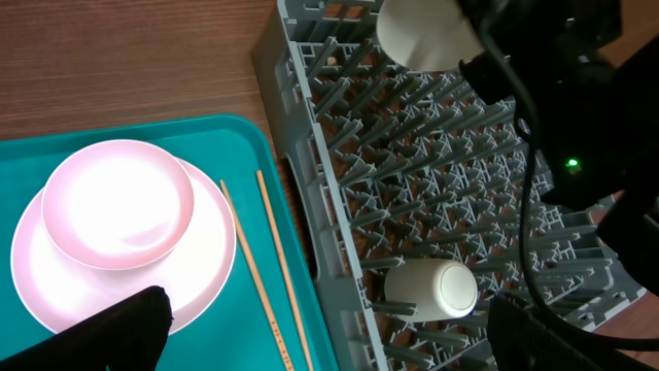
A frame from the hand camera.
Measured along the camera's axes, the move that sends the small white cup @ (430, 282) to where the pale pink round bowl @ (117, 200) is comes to 31.8 cm left, 8.4 cm up and 0.5 cm back.
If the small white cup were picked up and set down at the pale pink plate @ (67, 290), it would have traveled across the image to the left.
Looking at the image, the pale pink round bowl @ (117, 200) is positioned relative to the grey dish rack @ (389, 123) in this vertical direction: down.
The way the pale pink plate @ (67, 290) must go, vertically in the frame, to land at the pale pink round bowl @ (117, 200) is up.
